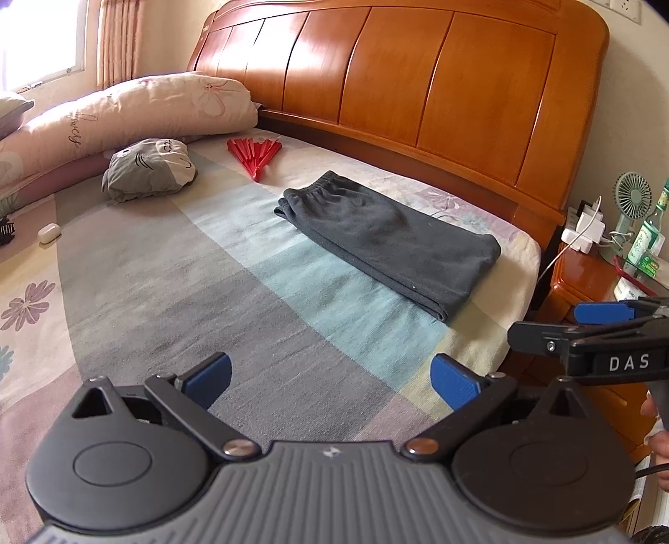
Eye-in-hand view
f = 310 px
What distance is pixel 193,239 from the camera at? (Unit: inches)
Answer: Depth: 17.1 in.
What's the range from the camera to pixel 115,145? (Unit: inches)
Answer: It's 24.2 in away.
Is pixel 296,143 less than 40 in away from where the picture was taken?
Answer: yes
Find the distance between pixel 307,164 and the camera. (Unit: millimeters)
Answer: Pixel 307,164 sits about 710 mm away.
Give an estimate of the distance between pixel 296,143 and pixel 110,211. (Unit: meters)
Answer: I get 0.558 m.
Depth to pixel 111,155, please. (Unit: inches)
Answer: Looks like 24.7 in.
